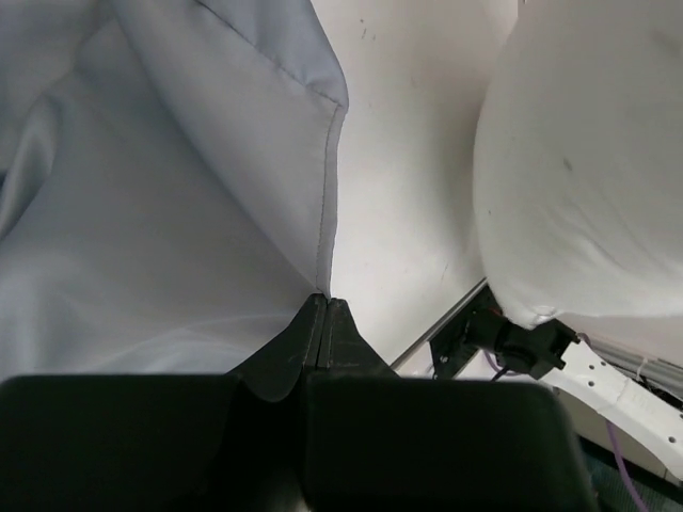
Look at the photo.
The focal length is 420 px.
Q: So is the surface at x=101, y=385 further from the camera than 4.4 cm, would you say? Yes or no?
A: No
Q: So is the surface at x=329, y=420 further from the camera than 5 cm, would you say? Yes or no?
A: No
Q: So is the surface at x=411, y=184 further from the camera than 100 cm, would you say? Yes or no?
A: No
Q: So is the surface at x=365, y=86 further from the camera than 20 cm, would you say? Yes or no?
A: Yes
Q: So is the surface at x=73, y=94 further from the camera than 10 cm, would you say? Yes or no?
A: Yes
